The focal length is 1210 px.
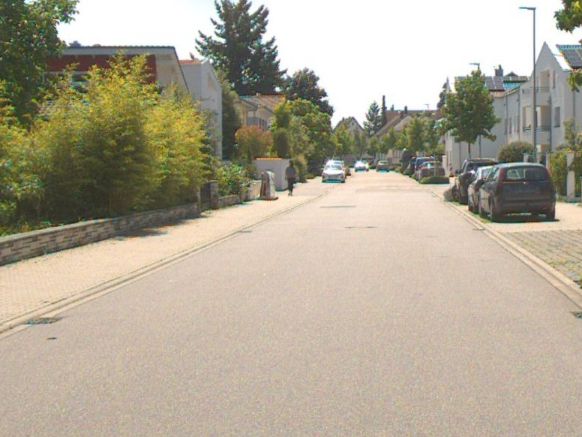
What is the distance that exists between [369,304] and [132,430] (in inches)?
234

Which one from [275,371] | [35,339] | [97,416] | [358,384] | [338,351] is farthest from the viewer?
[35,339]

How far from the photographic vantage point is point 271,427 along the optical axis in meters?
7.11

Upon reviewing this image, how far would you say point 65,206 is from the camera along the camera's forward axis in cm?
2809

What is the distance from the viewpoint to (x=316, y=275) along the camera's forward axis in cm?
1644

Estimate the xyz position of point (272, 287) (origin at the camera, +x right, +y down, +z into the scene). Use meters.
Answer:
(-0.22, 0.81, 15.01)

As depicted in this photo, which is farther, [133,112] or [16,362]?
[133,112]

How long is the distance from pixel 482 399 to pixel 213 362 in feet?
8.31

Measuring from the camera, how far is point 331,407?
25.0 ft

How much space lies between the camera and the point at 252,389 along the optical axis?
27.1 ft

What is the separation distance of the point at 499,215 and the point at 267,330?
21750mm

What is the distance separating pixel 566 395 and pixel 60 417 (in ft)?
10.6

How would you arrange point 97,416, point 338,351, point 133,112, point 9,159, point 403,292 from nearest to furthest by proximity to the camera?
point 97,416 → point 338,351 → point 403,292 → point 9,159 → point 133,112

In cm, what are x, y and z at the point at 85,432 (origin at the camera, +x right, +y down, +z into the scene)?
(-118, 118, 732)

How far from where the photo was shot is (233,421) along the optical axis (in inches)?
287

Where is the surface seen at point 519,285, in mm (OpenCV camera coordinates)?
(2803, 796, 14731)

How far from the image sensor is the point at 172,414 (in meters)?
7.61

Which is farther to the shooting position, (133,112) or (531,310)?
(133,112)

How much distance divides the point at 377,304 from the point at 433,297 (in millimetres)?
809

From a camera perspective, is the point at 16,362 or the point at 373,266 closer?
the point at 16,362

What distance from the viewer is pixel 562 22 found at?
13835 mm

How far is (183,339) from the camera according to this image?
1085 centimetres

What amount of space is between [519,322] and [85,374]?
4.20m
